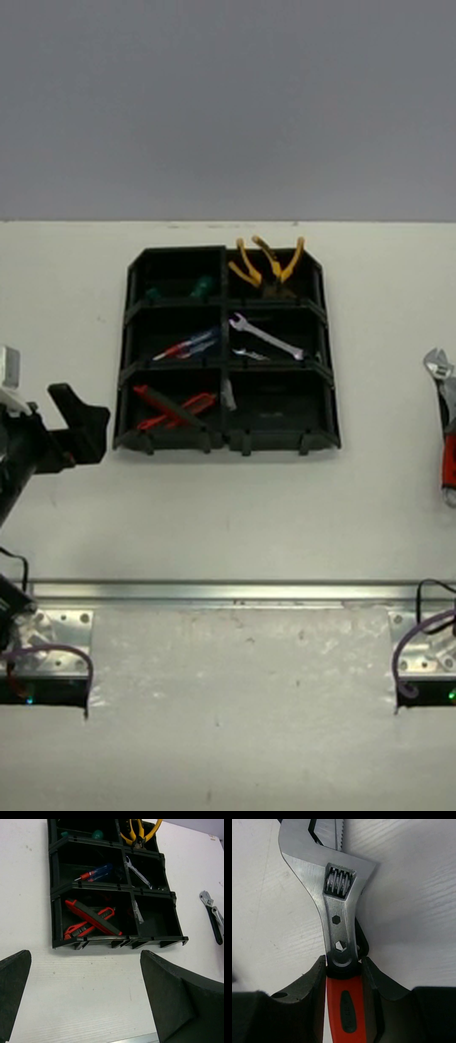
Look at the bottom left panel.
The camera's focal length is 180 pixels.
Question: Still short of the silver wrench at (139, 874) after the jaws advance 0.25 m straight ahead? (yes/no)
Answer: Yes.

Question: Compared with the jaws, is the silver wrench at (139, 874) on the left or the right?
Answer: Right.

